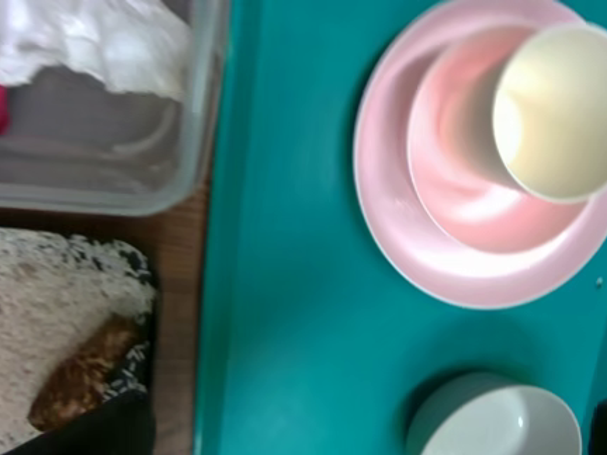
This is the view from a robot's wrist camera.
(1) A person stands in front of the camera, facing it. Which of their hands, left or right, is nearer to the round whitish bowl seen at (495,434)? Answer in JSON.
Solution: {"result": "left"}
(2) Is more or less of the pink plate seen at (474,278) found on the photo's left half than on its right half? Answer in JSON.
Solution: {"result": "less"}
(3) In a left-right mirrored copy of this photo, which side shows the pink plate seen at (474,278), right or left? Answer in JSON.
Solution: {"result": "left"}
